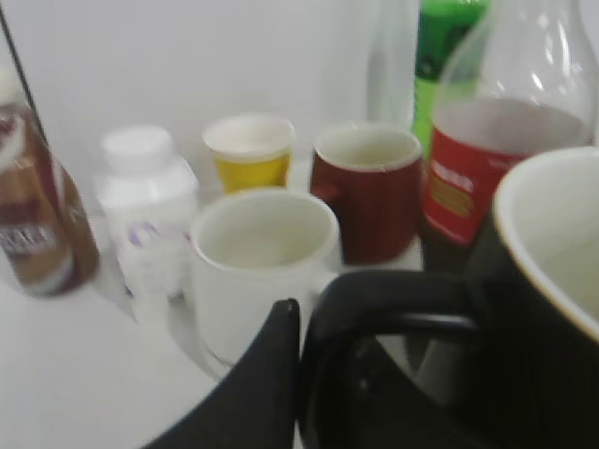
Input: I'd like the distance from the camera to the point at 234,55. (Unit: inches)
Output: 16.9 in
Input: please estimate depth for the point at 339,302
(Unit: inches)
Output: 3.6 in
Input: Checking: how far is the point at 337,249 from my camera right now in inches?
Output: 10.0 in
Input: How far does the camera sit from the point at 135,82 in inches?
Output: 15.7 in
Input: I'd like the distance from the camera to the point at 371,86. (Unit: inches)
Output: 20.4 in
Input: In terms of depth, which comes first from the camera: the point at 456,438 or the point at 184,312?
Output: The point at 456,438
